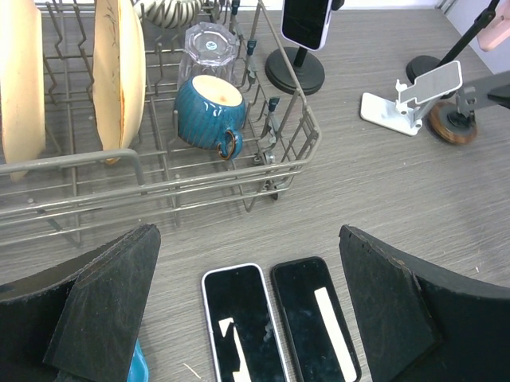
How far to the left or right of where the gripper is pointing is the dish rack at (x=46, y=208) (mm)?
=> For the dish rack at (x=46, y=208): 153 mm left.
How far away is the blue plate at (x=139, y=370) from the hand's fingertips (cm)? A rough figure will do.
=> 25 cm in a straight line.
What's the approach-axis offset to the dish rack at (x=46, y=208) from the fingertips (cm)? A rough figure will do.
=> Looks like 6 cm.
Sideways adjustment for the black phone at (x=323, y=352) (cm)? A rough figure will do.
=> Something like 8 cm right.
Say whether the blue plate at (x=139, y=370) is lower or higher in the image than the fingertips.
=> The blue plate at (x=139, y=370) is lower in the image.
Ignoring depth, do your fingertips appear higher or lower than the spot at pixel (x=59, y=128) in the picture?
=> In the picture, the fingertips appear lower than the spot at pixel (x=59, y=128).
